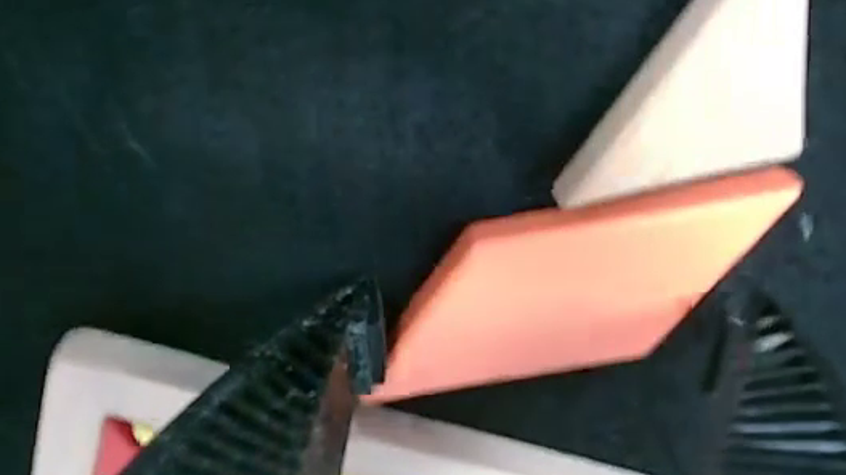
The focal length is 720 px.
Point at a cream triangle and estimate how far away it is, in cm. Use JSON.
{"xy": [716, 95], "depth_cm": 10.5}
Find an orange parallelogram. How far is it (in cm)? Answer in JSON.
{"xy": [596, 280], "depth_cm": 11.6}
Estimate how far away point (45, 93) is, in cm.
10.3
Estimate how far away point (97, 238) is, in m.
0.113
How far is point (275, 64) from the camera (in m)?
0.103
